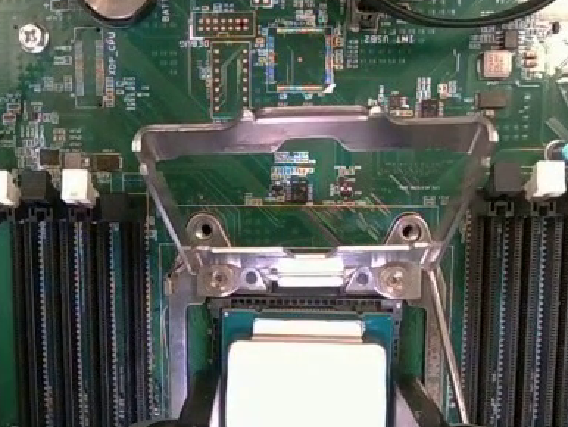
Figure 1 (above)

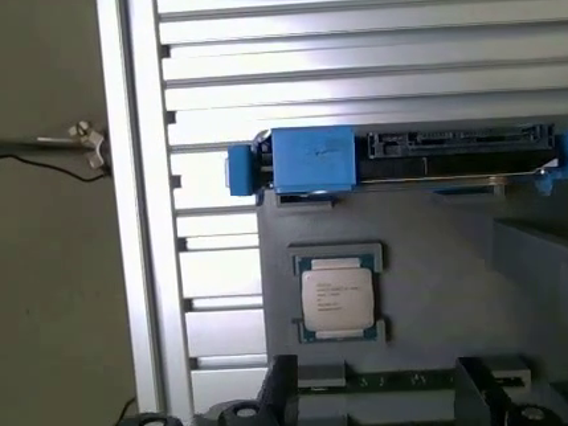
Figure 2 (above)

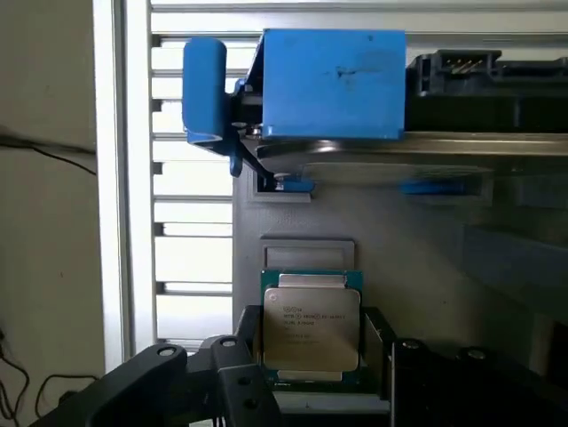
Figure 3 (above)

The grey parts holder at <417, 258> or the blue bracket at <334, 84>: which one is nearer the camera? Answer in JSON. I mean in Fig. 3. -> {"estimate": "blue bracket"}
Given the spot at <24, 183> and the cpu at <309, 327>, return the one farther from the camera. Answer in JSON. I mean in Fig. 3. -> {"estimate": "spot at <24, 183>"}
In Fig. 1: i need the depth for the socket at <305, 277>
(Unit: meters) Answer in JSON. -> {"estimate_m": 0.154}
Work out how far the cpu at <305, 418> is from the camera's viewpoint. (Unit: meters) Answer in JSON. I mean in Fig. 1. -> {"estimate_m": 0.145}
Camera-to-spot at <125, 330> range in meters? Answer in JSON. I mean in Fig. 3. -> {"estimate_m": 0.234}
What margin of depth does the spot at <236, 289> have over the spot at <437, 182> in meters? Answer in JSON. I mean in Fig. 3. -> {"estimate_m": 0.030}
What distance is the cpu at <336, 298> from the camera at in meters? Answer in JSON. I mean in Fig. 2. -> {"estimate_m": 0.307}
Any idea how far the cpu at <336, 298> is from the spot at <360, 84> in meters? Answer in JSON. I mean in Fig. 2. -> {"estimate_m": 0.130}
